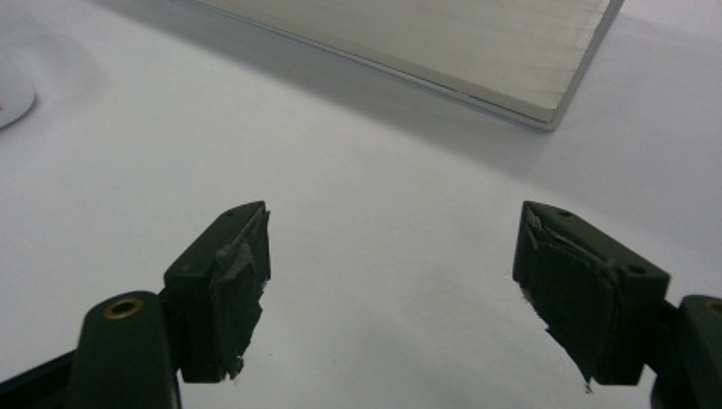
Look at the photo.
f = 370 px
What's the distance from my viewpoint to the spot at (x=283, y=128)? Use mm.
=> The z-distance from the camera to the spot at (x=283, y=128) is 240 millimeters.
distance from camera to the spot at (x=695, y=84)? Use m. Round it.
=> Along the camera's viewing axis, the spot at (x=695, y=84) is 0.24 meters out.
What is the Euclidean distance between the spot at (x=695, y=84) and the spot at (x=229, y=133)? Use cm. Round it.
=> A string stretched from the spot at (x=695, y=84) to the spot at (x=229, y=133) would measure 31 centimeters.
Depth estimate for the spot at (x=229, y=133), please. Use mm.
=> The camera sees the spot at (x=229, y=133) at a depth of 240 millimeters.
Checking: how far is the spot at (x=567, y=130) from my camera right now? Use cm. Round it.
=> In this image, the depth of the spot at (x=567, y=130) is roughly 22 centimeters.
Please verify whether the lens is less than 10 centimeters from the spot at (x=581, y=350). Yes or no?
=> Yes
